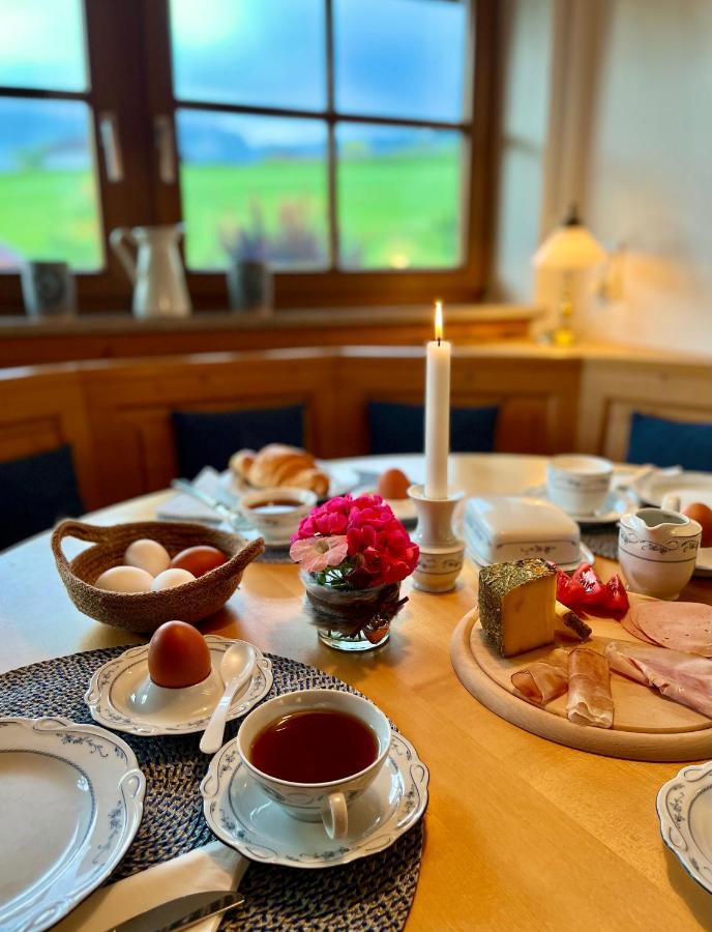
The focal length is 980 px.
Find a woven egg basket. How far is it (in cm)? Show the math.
Position in the image: (149, 602)
Edge pixels: (58, 569), (240, 573)
Apparent size = √((240 - 58)² + (573 - 569)²) = 182 px
Physical size ≈ 16.4 cm
Depth = focal length · physical size / apparent size = 980 · 16.4 / 182 = 88.3 cm
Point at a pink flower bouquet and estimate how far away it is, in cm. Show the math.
Position in the image: (354, 570)
Edge pixels: (348, 495), (356, 648)
Apparent size = √((356 - 348)² + (648 - 495)²) = 153 px
Physical size ≈ 13.1 cm
Depth = focal length · physical size / apparent size = 980 · 13.1 / 153 = 83.9 cm
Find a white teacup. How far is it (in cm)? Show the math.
Position in the image: (316, 792)
Edge pixels: (297, 691), (339, 837)
Apparent size = √((339 - 297)² + (837 - 691)²) = 152 px
Physical size ≈ 10.0 cm
Depth = focal length · physical size / apparent size = 980 · 10.0 / 152 = 64.5 cm
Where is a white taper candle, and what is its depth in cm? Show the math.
Position in the image: (438, 411)
Edge pixels: (436, 496), (438, 301)
Apparent size = √((438 - 436)² + (496 - 301)²) = 195 px
Physical size ≈ 18.4 cm
Depth = focal length · physical size / apparent size = 980 · 18.4 / 195 = 92.5 cm
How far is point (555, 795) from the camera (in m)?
0.702
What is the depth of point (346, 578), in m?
0.830
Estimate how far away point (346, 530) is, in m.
0.839
